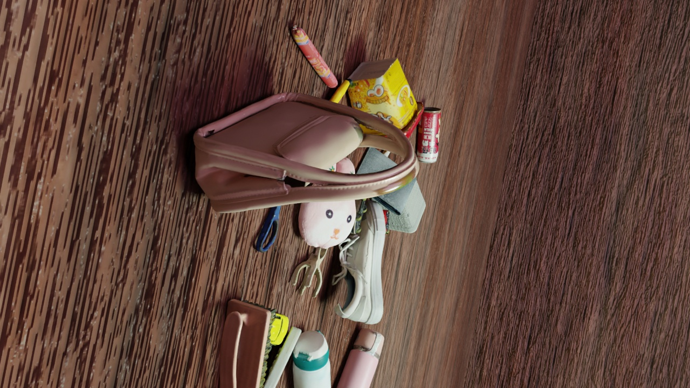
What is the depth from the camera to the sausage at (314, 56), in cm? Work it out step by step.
Opposite edges: (293, 25), (335, 87)
Real span parallel to the image plane ~ 11.1 cm
Span in pixels = sqrt((335 - 293)**2 + (87 - 25)**2) = 75 px
Focal length ~ 490 px
Distance from the camera = focal length * real span / span in pixels = 490 * 11.1 / 75 = 72.5 cm
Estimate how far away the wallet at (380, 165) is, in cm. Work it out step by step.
Opposite edges: (360, 164), (408, 198)
Real span parallel to the image plane ~ 11.6 cm
Span in pixels = sqrt((408 - 360)**2 + (198 - 164)**2) = 59 px
Distance from the camera = focal length * real span / span in pixels = 490 * 11.6 / 59 = 96.3 cm
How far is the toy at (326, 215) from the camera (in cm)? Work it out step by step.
Opposite edges: (354, 167), (299, 231)
Real span parallel to the image plane ~ 13.9 cm
Span in pixels = sqrt((354 - 299)**2 + (231 - 167)**2) = 84 px
Distance from the camera = focal length * real span / span in pixels = 490 * 13.9 / 84 = 81.1 cm
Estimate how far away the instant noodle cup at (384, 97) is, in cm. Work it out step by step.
Opposite edges: (350, 75), (421, 114)
Real span parallel to the image plane ~ 14.5 cm
Span in pixels = sqrt((421 - 350)**2 + (114 - 75)**2) = 81 px
Distance from the camera = focal length * real span / span in pixels = 490 * 14.5 / 81 = 87.7 cm
